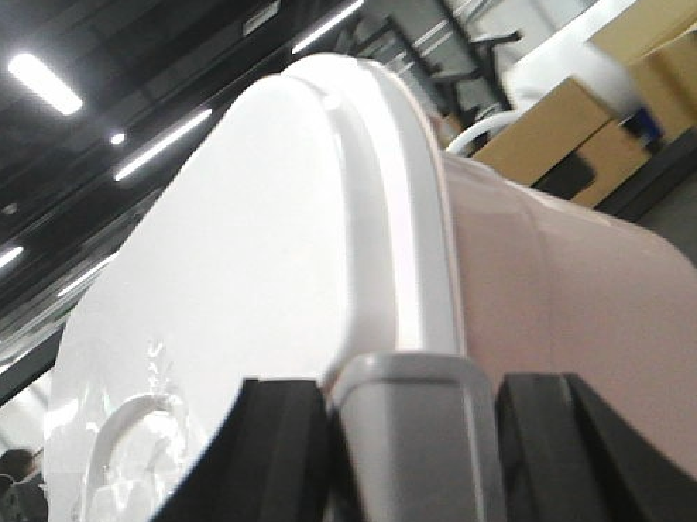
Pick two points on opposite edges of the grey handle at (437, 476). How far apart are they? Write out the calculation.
True size ≈ 2.1 cm
Edges: (355, 486), (499, 469)
Apparent size = √((499 − 355)² + (486 − 469)²) = 145 px
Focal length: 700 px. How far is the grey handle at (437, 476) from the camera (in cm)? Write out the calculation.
Distance = focal length × true size ÷ apparent size = 700 × 2.1 ÷ 145 = 10.1 cm
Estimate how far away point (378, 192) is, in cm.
13.9
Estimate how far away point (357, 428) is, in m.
0.100
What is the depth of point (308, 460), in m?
0.087
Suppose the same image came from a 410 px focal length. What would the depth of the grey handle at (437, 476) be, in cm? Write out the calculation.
Distance = focal length × true size ÷ apparent size = 410 × 2.1 ÷ 145 = 5.9 cm
